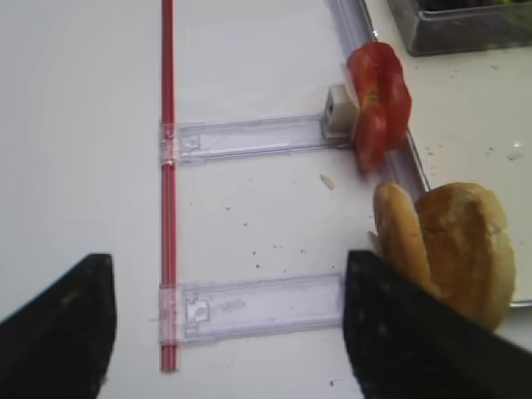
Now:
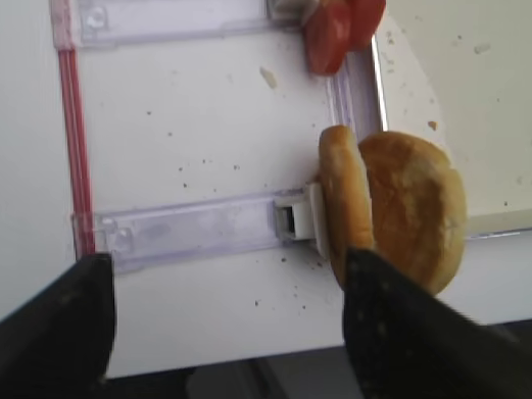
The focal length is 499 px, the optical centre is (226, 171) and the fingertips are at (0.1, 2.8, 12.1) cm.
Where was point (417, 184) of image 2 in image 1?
[460, 214]
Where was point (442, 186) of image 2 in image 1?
[480, 202]
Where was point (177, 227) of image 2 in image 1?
[251, 301]
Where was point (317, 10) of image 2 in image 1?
[359, 116]
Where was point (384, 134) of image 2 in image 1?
[428, 192]
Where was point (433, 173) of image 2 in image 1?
[470, 196]
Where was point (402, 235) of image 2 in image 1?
[458, 265]
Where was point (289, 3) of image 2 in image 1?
[338, 119]
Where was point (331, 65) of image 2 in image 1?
[375, 153]
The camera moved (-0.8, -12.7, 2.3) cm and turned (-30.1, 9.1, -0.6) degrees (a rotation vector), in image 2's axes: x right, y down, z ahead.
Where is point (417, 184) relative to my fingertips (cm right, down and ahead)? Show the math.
In image 1: (460, 214)
Lens distortion: small
Without the rotation = (460, 214) rotated by (30.1, -9.1, 0.6) degrees = (386, -56)
Disparity in y = -56 - 184 = -240 px
Pixels from centre = -56 - 171 = -227 px
Depth = (focal length × move down - pixels from centre × move ahead) / disparity = (499 × (-12.7) - (-227) × 2.3) / (-240) = (-6337.3 - (-522.1)) / (-240) = -5815.2 / (-240) = 24.2 cm
Right of the camera = (x - centre x) × depth / focal length = (417 - 226) × 24.2 / 499 = 9.3 cm
Down from the camera = (y - centre y) × depth / focal length = (184 - 171) × 24.2 / 499 = 0.6 cm
From the fingertips = (right, down, depth) - fingertips = (9.3, 0.6, 24.2) - (0.1, 2.8, 12.1) = (9.2, -2.2, 12.1) cm
Is that point where the fingertips would close? no
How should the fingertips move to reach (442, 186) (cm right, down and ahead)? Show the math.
In image 1: (480, 202)
Lens distortion: small
Without the rotation = (480, 202) rotated by (30.1, -9.1, 0.6) degrees = (408, -69)
Disparity in y = -69 - 186 = -255 px
Pixels from centre = -69 - 171 = -240 px
Depth = (focal length × move down - pixels from centre × move ahead) / disparity = (499 × (-12.7) - (-240) × 2.3) / (-255) = (-6337.3 - (-552)) / (-255) = -5785.3 / (-255) = 22.7 cm
Right of the camera = (x - centre x) × depth / focal length = (442 - 226) × 22.7 / 499 = 9.8 cm
Down from the camera = (y - centre y) × depth / focal length = (186 - 171) × 22.7 / 499 = 0.7 cm
From the fingertips = (right, down, depth) - fingertips = (9.8, 0.7, 22.7) - (0.1, 2.8, 12.1) = (9.7, -2.1, 10.6) cm
Is that point where the fingertips would close? no
